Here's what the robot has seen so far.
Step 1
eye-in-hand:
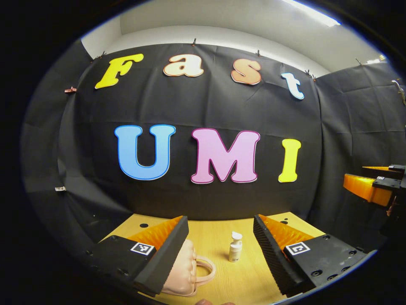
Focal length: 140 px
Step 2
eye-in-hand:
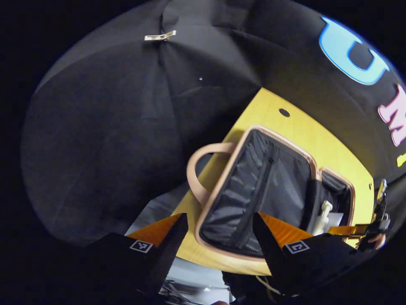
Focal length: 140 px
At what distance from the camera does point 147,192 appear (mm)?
701 millimetres
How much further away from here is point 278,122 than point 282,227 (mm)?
345 millimetres
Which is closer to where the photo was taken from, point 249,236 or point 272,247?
Point 272,247
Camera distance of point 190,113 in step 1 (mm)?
680 millimetres
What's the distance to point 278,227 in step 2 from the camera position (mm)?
90 millimetres
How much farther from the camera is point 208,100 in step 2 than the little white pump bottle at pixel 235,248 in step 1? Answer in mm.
253 millimetres
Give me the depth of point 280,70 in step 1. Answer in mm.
703 millimetres
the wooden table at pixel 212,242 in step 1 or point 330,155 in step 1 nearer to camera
The wooden table at pixel 212,242 in step 1
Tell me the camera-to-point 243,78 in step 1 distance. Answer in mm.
696 millimetres
